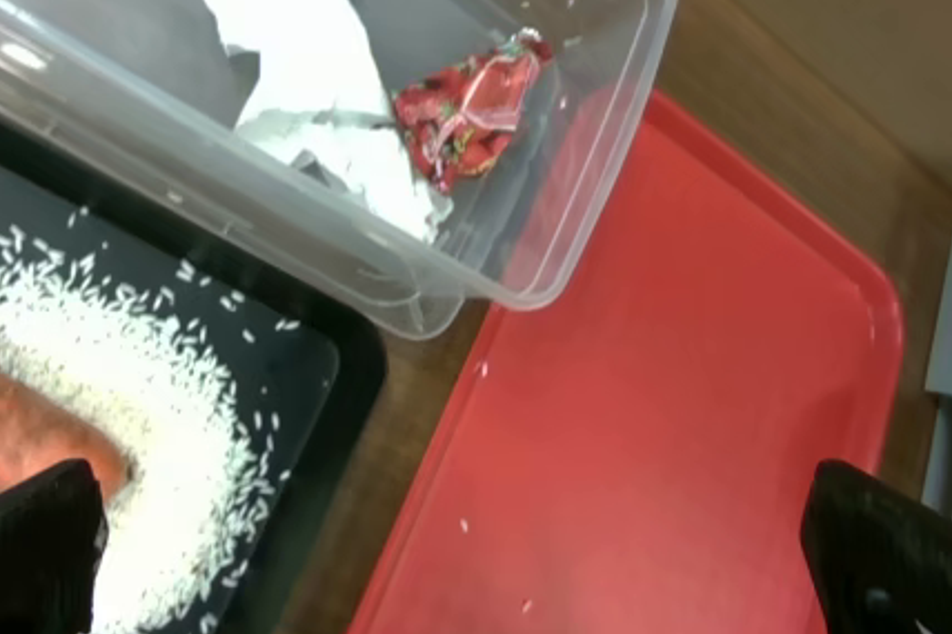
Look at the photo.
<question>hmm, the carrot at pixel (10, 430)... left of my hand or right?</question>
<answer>Hmm, left.</answer>
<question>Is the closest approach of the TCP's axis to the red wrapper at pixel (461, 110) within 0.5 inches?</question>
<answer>no</answer>
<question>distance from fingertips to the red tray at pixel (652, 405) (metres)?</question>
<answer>That's about 0.350 metres.</answer>
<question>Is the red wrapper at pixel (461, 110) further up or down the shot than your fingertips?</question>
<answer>In the shot, the red wrapper at pixel (461, 110) appears further up.</answer>
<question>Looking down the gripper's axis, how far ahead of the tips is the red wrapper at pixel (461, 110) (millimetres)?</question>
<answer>Still 286 millimetres.</answer>
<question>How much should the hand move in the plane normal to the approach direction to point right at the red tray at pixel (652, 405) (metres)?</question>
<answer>It's 0.113 metres right and 0.199 metres down in the gripper's frame.</answer>
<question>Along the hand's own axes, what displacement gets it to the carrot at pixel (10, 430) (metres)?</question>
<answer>Measured from the fingertips in the tool frame, the carrot at pixel (10, 430) lies 0.161 metres left, 0.101 metres down and 0.130 metres forward.</answer>
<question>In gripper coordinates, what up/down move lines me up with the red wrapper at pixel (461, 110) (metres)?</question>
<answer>It's 0.028 metres down in the gripper's frame.</answer>
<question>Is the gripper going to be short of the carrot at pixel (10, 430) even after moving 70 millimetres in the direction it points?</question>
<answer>yes</answer>
